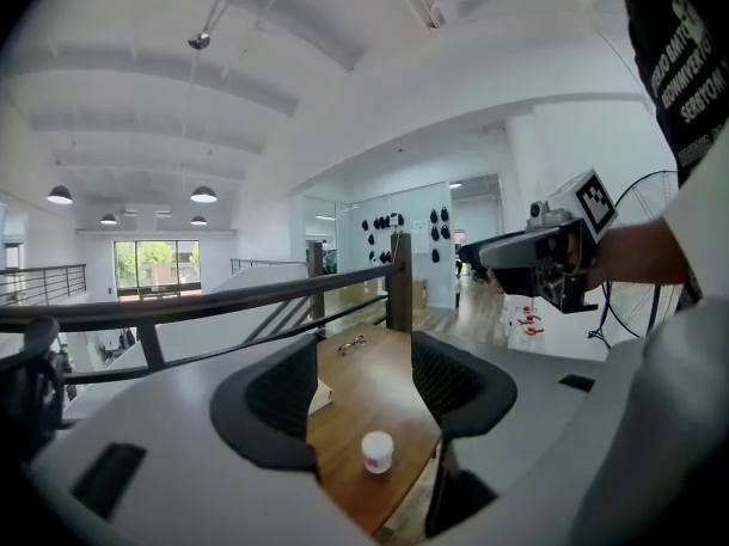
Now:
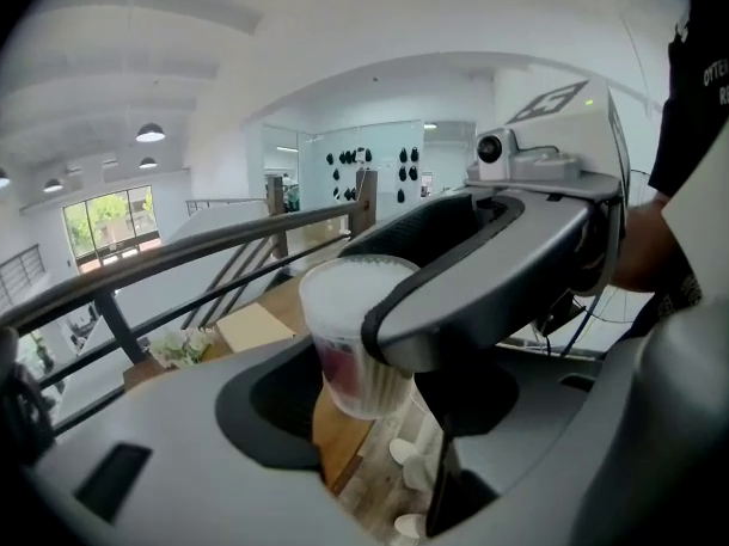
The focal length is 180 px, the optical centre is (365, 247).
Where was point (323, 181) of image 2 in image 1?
[359, 245]
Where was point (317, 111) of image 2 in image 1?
[351, 183]
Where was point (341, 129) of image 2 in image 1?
[374, 197]
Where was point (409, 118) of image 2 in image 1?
[435, 181]
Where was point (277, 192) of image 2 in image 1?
[317, 257]
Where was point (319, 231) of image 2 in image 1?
[356, 293]
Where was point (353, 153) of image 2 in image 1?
[386, 219]
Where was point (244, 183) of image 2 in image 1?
[286, 247]
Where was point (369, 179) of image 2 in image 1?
[404, 242]
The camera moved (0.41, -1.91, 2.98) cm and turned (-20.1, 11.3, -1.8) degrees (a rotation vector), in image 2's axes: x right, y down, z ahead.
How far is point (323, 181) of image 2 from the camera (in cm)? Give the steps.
In image 1: (359, 245)
Lens distortion: small
With the camera's turn undone = (359, 245) rotated by (20.1, -11.3, 1.8) degrees = (322, 177)
Shift in y = 177 − 181 = -4 px, too small to triangulate
Depth by eye ≈ 397.6 cm
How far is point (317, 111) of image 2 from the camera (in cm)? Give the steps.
In image 1: (351, 183)
Lens distortion: too large to triangulate
Depth by eye ≈ 347.1 cm
